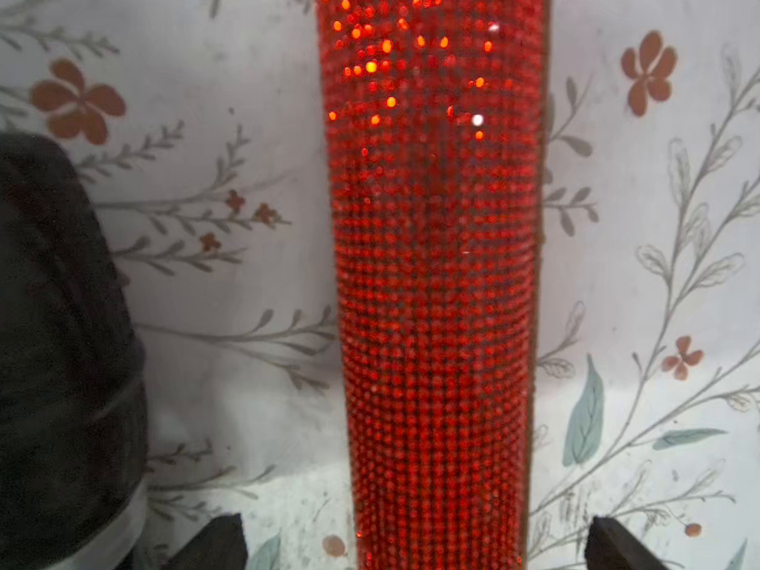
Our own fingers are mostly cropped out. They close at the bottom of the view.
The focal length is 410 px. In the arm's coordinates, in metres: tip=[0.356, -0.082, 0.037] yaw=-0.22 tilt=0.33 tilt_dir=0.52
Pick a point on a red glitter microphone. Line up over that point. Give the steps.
Red glitter microphone: at (433, 18)
Spot straight below the gripper: (417, 544)
Gap right in the picture ≈ 0.002 m
Gap up in the picture ≈ 0.100 m
Picture right, in the arm's axes = (cos(yaw), sin(yaw)) = (cos(-0.22), sin(-0.22)) = (0.976, -0.218)
Picture up, in the arm's axes = (-sin(yaw), cos(yaw)) = (0.218, 0.976)
Move = gap right × picture right + gap up × picture up = 0.002 × (0.976, -0.218) + 0.100 × (0.218, 0.976) = (0.024, 0.097) m
New position = tip + move = (0.356, -0.082) + (0.024, 0.097) = (0.380, 0.015) m
Distance to move = √(0.024² + 0.097²) = 0.100 m
Lined up before moving (within 0.02 m)? 0.100 ≥ 0.02, so no
